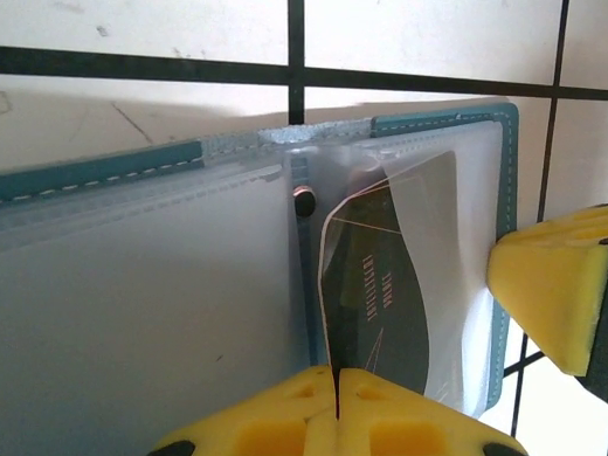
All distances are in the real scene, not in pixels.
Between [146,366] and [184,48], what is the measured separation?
0.192ft

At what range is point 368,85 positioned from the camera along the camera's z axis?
0.348 ft

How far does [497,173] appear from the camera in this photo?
135mm

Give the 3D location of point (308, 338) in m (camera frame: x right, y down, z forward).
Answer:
(0.001, 0.026, 0.108)

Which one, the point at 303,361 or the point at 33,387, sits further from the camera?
the point at 303,361

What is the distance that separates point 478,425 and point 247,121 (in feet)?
0.221

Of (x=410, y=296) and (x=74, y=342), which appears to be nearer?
(x=74, y=342)

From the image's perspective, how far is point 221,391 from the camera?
3.85 inches

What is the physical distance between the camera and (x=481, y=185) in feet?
0.428

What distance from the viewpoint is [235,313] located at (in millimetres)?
96

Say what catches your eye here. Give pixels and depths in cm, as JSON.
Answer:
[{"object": "black card", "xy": [384, 294], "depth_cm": 10.6}]

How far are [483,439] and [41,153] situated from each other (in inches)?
3.12

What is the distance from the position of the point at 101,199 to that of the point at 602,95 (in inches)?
6.83

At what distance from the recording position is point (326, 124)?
0.101 meters

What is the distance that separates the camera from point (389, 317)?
0.358 feet

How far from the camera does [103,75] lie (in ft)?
0.253

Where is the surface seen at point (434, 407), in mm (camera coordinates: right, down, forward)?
(21, 29, 73)

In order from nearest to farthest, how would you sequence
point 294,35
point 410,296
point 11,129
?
1. point 11,129
2. point 294,35
3. point 410,296
